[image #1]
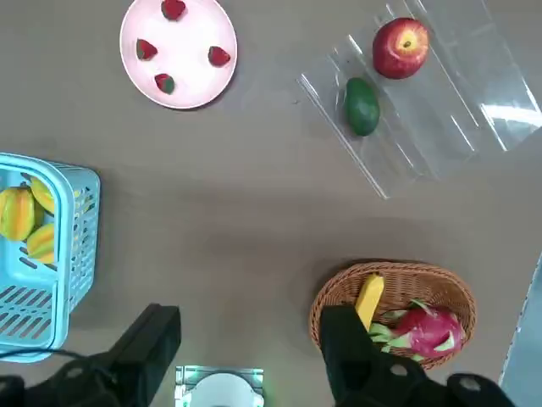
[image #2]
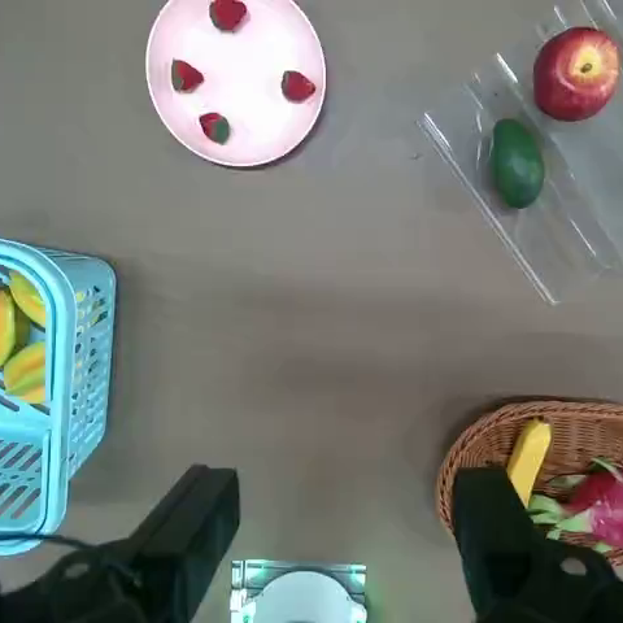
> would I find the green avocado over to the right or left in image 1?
Right.
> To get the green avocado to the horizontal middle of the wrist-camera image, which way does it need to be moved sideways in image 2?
Left.
